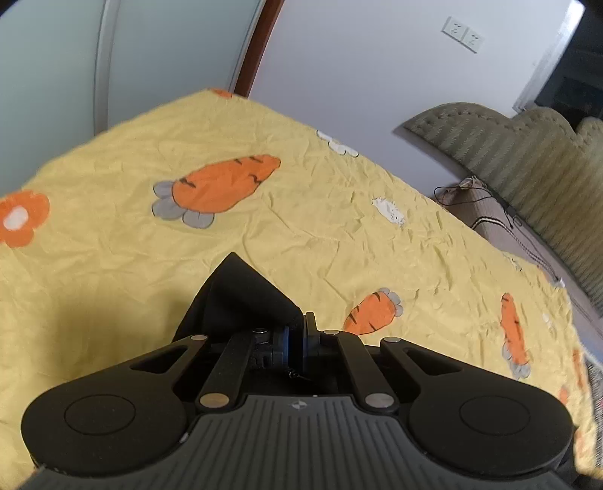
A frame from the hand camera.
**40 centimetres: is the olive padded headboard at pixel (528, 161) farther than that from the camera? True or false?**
True

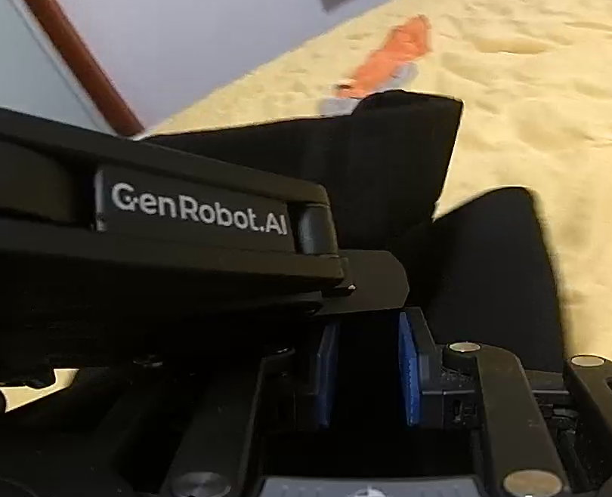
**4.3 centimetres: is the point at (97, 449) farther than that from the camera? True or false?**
True

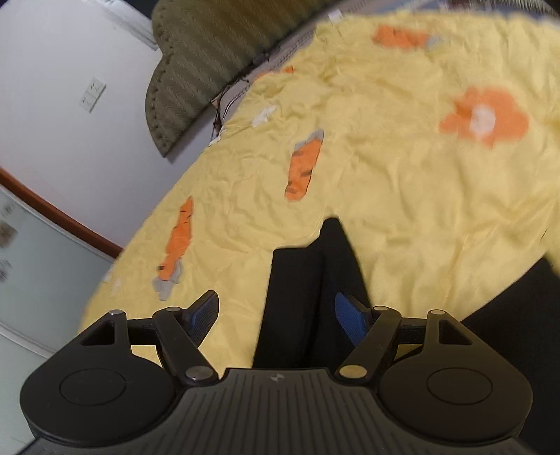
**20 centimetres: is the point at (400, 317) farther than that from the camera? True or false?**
False

